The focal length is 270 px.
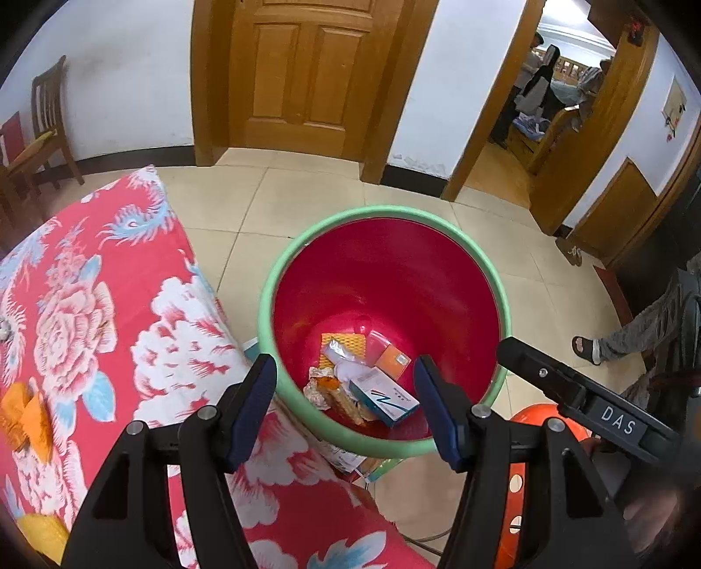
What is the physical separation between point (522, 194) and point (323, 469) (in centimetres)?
235.7

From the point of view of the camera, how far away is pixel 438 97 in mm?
902

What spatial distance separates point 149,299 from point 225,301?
0.663 meters

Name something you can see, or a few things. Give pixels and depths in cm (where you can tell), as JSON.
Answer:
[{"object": "bin", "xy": [381, 219], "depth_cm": 28.6}, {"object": "counter", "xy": [88, 307]}]

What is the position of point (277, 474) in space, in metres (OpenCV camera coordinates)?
(-0.041, 0.105, 0.124)

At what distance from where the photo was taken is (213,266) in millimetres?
849

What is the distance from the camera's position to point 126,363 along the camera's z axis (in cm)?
13.5

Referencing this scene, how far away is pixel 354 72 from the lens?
98.0cm

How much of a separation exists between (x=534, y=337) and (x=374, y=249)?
1024 mm

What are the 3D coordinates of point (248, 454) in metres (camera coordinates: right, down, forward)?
(-0.033, 0.054, 0.072)

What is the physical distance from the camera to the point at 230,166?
119.0 centimetres

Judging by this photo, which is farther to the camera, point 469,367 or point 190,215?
point 190,215

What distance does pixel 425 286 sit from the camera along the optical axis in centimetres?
35.4

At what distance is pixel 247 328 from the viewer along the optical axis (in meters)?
0.752

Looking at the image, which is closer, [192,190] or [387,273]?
[387,273]

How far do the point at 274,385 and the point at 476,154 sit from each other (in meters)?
1.405

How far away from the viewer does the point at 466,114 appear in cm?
95.0

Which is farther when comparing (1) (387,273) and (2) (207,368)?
(1) (387,273)
